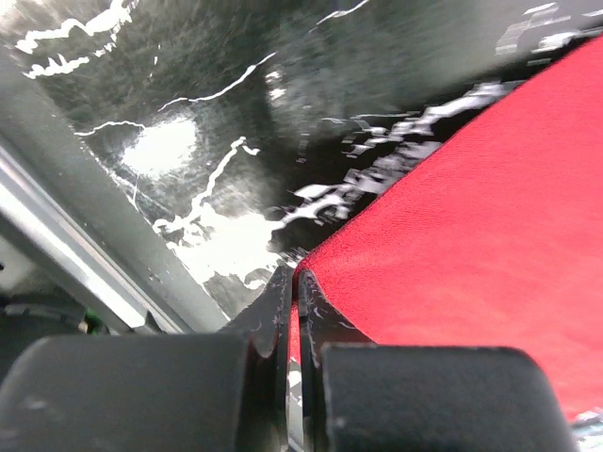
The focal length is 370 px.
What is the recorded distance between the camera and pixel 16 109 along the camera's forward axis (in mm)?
145

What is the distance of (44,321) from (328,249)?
148 mm

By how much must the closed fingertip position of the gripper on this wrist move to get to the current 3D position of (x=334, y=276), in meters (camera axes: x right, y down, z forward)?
(0.019, 0.006, 0.049)

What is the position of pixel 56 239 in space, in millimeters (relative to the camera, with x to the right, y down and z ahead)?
(-124, 5, 183)

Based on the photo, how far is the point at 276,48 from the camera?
0.151 metres

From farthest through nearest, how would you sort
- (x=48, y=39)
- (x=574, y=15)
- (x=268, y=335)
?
(x=574, y=15)
(x=48, y=39)
(x=268, y=335)

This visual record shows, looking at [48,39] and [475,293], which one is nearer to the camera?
[48,39]

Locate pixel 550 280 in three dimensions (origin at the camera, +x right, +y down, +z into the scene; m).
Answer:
(0.168, 0.034, 0.247)

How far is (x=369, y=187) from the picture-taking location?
7.89 inches

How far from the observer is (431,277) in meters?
0.222

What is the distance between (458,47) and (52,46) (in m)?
0.167

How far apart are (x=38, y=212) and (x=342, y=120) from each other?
0.503ft

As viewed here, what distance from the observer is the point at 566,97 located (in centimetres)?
17.7

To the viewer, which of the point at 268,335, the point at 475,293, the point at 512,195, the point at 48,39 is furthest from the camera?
the point at 475,293

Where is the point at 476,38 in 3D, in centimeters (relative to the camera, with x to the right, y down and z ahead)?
(7.8, -8.7, 16.4)

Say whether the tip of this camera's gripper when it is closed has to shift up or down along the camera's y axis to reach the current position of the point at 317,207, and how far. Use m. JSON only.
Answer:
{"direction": "up", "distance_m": 0.031}

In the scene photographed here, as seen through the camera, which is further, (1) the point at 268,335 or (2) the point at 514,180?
(2) the point at 514,180

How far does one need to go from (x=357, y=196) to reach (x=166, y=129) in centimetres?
10.2

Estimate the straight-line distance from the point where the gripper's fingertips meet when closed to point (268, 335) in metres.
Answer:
0.070

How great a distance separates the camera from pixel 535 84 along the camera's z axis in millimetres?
175

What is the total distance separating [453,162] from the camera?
0.185 m

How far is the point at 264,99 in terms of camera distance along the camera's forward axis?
162 millimetres

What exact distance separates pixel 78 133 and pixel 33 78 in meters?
0.024

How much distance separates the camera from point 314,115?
0.171 metres

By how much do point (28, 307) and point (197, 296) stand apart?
0.291 ft

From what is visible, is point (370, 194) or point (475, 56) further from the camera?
point (370, 194)

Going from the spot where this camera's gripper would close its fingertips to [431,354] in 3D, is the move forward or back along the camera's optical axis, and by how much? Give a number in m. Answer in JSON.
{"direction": "back", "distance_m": 0.116}
